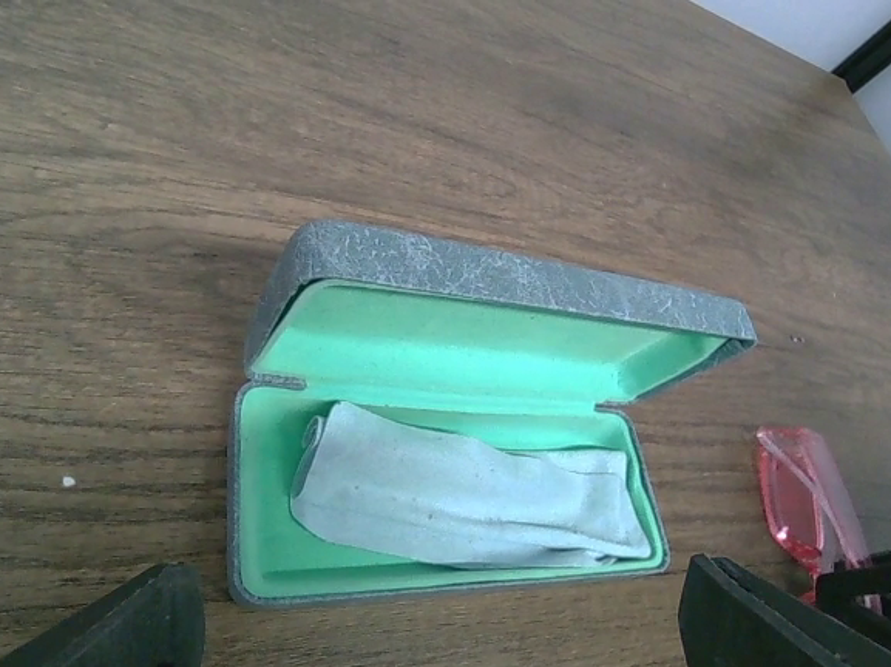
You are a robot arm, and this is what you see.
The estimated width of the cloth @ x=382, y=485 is 0.04 m.
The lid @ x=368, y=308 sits 0.18 m from the camera.
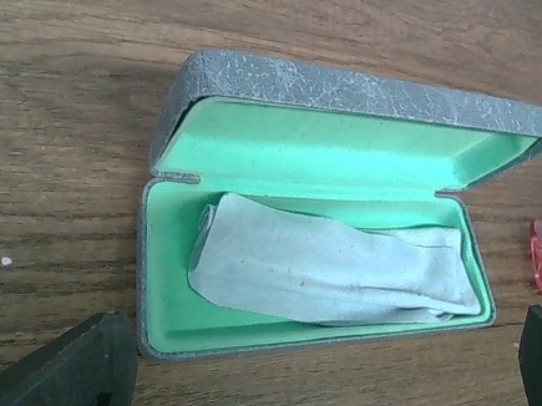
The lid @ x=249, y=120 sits 0.18 m from the camera.
